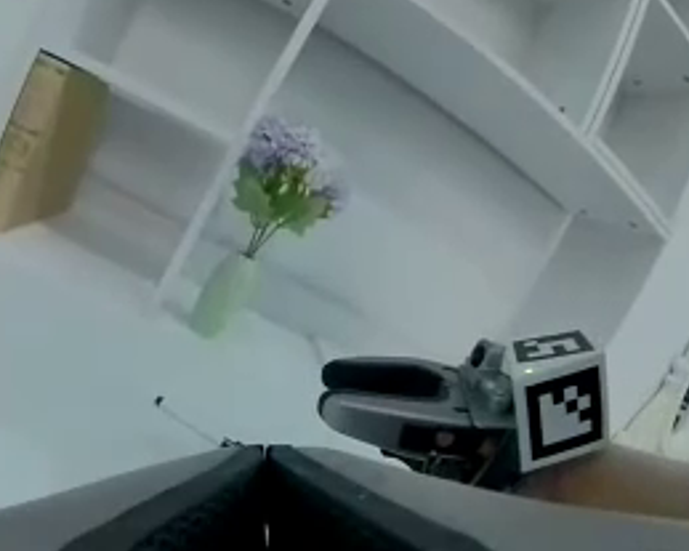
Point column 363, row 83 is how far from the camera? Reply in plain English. The camera is separated from point column 363, row 83 by 68.5 cm.
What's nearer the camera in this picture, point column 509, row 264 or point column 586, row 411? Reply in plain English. Between point column 586, row 411 and point column 509, row 264, the nearer to the camera turns out to be point column 586, row 411.
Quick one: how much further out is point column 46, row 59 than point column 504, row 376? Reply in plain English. The depth of point column 46, row 59 exceeds that of point column 504, row 376 by 5.4 cm.
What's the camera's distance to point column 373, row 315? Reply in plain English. From the lens, point column 373, row 315 is about 82.1 cm away.
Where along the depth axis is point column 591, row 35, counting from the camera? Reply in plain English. The depth of point column 591, row 35 is 58.6 cm.
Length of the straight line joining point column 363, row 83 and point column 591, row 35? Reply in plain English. Measured point to point, point column 363, row 83 and point column 591, row 35 are 40.7 cm apart.
